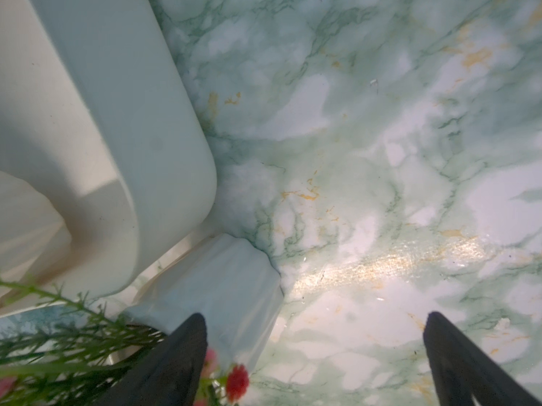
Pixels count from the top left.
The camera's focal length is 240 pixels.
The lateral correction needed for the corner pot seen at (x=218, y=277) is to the left.
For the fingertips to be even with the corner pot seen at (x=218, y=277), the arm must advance 5.1 centimeters.
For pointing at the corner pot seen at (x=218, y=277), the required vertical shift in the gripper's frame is down.
